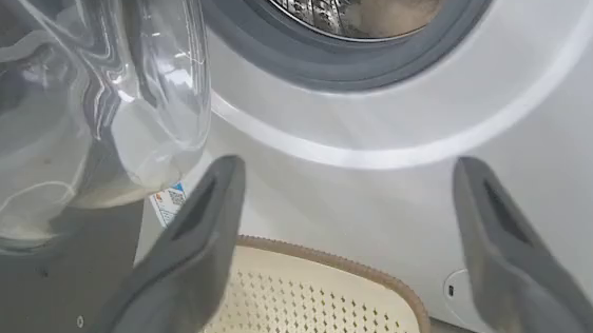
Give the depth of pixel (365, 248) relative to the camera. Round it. 23 in
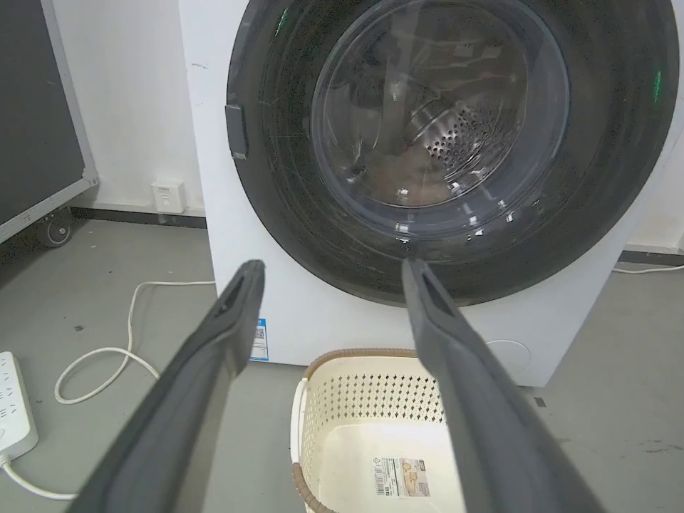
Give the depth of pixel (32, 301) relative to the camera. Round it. 33 in
